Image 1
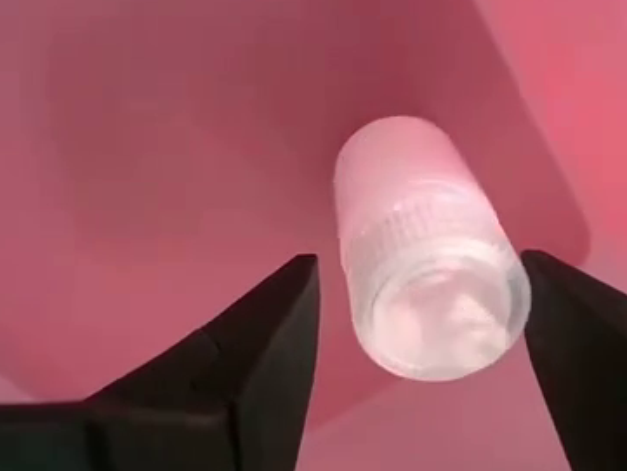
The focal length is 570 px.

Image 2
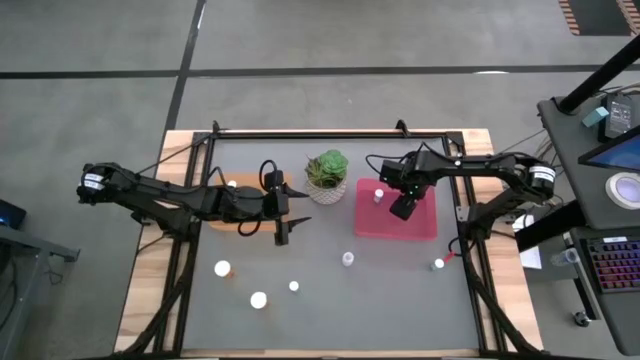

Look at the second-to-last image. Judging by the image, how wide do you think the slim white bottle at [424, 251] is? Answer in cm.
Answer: 2.9 centimetres.
